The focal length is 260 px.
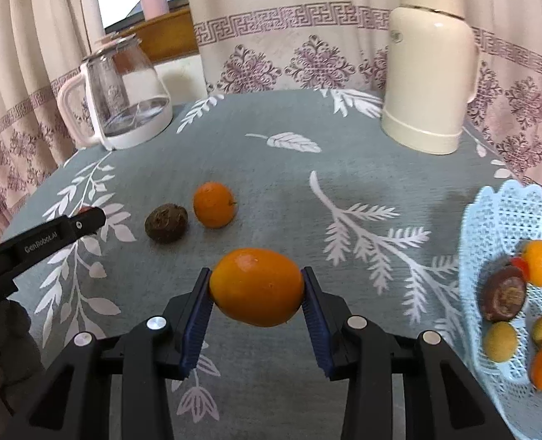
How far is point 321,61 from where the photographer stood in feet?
1.452

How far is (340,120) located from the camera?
0.348 m

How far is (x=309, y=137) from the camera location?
1.043 ft

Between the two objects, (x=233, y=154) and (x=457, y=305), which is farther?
(x=233, y=154)

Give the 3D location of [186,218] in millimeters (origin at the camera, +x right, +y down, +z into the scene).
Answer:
(-79, -1, 231)

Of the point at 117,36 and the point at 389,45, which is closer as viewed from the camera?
the point at 389,45

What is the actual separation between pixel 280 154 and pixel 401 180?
14.1 centimetres

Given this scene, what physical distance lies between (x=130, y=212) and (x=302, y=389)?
244 millimetres

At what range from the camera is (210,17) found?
0.367 m

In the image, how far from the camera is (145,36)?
1.459ft

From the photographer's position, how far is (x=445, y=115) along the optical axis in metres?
0.245

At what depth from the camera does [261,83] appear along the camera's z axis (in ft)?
1.648

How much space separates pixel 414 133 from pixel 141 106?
42.6 centimetres

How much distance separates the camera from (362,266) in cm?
18.2

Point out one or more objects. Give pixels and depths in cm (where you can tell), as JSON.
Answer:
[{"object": "cream thermos", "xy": [428, 76], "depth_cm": 22.3}, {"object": "brown fruit", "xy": [167, 223], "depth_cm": 21.4}, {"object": "pale blue lace basket", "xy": [480, 226]}]

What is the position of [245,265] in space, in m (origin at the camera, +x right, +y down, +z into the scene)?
(-0.010, 0.018, 0.098)

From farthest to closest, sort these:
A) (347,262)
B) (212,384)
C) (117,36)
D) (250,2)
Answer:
(117,36) > (250,2) > (347,262) > (212,384)

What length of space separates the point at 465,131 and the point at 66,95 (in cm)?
64.6
